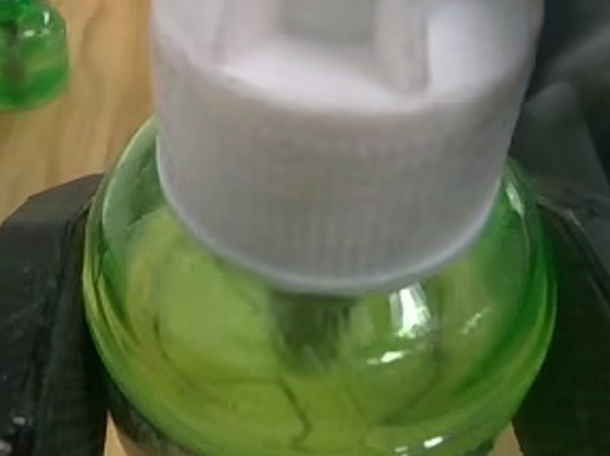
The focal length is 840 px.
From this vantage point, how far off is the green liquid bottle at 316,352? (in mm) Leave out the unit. 63
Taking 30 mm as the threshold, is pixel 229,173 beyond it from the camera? yes
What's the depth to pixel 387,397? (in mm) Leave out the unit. 65
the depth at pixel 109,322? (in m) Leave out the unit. 0.068
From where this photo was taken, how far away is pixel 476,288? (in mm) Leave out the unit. 67
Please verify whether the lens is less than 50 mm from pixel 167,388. no
